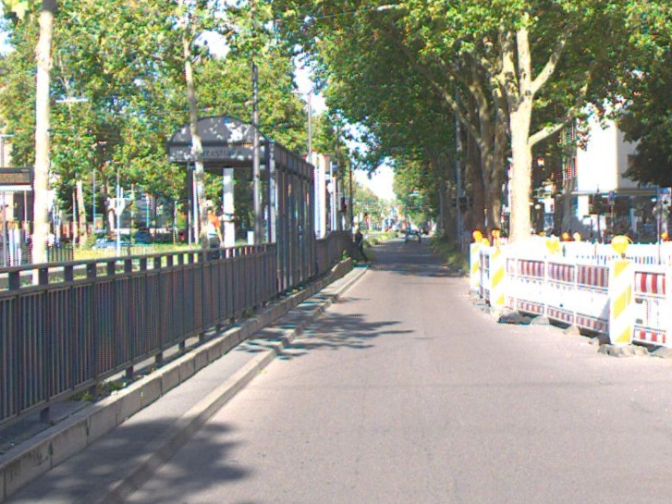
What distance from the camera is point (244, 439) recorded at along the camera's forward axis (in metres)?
11.0

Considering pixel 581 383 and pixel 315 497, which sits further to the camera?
pixel 581 383

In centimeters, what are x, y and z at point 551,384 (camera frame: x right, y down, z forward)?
(214, 125, 1479)

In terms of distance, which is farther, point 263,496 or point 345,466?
point 345,466

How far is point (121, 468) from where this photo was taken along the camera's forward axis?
354 inches

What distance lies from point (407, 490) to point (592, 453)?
200cm

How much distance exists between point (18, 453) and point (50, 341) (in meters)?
1.35

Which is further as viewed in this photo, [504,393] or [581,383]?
[581,383]

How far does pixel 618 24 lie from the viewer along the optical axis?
4412cm

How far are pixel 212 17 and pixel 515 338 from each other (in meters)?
6.14

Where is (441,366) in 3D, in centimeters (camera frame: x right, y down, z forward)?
(118, 122, 1668)

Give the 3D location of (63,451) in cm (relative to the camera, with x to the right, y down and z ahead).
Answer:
(-162, 113, 907)

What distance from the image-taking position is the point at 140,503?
331 inches

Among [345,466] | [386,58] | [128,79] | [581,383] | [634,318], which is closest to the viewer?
[345,466]

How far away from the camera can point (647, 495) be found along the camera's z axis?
8.62 meters

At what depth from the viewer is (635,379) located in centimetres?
1513

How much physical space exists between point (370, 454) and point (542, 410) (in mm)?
2952

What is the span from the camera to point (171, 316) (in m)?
14.2

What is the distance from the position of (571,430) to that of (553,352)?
7.28 metres

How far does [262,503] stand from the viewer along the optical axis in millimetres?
8445

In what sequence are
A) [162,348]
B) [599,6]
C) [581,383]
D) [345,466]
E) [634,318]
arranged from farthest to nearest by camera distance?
[599,6]
[634,318]
[581,383]
[162,348]
[345,466]

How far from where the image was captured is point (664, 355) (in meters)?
18.3

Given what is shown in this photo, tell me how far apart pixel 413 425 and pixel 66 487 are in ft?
13.0
